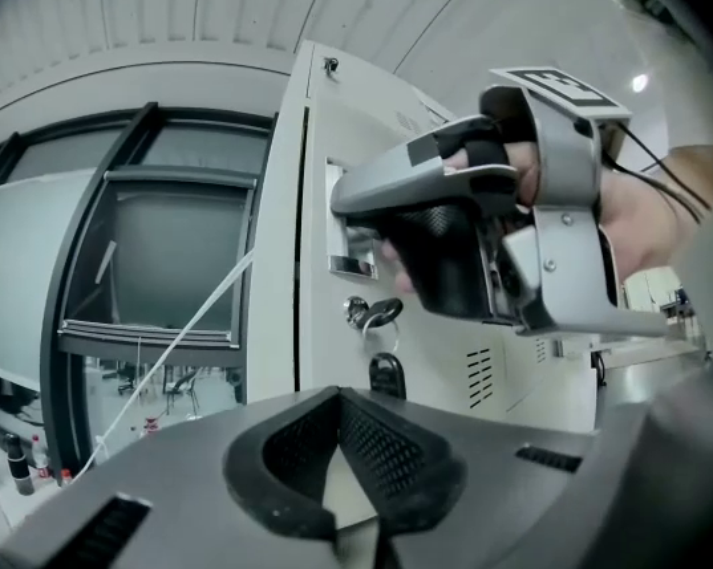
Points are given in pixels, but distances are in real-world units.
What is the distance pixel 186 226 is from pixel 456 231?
3.692 ft

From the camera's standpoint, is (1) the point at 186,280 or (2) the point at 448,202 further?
(1) the point at 186,280

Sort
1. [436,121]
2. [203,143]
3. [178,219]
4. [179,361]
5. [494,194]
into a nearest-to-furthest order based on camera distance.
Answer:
[494,194]
[436,121]
[179,361]
[178,219]
[203,143]

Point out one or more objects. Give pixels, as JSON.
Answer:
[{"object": "key", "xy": [372, 311]}]

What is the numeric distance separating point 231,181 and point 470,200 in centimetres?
110.6

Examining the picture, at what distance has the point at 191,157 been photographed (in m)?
0.874

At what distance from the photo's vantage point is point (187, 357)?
54.9 centimetres

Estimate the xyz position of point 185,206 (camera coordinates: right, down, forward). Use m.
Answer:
(-0.840, -0.404, 0.756)

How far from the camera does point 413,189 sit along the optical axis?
0.090 metres

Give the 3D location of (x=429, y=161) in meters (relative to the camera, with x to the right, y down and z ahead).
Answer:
(0.033, -0.054, 0.080)

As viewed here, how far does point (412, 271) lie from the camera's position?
122 mm

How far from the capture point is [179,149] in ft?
2.773

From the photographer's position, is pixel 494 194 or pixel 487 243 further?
pixel 487 243

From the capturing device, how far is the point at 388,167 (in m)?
0.092

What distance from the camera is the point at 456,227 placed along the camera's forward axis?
10.7 centimetres

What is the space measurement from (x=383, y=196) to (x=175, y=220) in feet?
3.691

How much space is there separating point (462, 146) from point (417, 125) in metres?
0.387

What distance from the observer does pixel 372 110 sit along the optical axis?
0.270 metres
